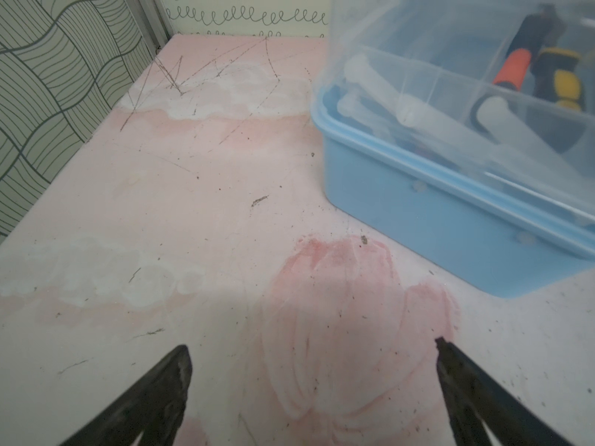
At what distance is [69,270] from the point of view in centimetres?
17.4

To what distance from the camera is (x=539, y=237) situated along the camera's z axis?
0.306 ft

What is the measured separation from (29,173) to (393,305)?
0.350 m

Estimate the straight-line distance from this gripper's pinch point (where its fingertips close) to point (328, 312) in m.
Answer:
0.049

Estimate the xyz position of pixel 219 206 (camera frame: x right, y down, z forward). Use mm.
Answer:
(-57, -12, 190)

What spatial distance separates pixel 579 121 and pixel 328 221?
0.412 ft

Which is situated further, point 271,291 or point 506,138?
point 271,291

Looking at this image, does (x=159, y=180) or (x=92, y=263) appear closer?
(x=92, y=263)

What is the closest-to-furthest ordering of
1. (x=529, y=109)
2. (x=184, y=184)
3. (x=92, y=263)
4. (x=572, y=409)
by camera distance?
(x=529, y=109) < (x=572, y=409) < (x=92, y=263) < (x=184, y=184)

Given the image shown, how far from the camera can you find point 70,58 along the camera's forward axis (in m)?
0.288

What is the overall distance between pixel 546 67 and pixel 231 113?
9.01 inches

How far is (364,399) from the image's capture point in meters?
0.122

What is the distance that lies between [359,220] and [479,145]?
0.295 feet

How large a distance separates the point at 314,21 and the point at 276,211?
0.304 metres

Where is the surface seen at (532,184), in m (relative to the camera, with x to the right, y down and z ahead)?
(0.087, -0.013, 0.086)

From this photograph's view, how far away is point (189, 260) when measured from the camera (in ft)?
0.556

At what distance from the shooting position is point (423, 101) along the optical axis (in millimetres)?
96

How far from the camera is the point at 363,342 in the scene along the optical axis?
0.135 metres

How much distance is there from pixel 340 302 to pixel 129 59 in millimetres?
417

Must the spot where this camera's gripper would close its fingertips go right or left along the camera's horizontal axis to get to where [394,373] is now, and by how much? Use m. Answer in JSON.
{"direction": "right", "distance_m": 0.043}

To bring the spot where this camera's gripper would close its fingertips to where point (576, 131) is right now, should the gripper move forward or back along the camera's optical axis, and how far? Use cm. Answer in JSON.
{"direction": "back", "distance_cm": 1.9}

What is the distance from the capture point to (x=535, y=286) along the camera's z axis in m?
0.117

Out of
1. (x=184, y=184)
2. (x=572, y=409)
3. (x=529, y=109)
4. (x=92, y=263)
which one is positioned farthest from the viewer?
(x=184, y=184)

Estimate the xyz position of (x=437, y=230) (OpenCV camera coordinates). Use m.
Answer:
(0.076, 0.004, 0.130)

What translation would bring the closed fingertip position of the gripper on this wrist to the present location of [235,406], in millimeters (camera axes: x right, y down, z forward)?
(-37, 36, 30)

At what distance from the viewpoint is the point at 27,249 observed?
18.5 centimetres

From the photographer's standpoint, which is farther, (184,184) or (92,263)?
(184,184)
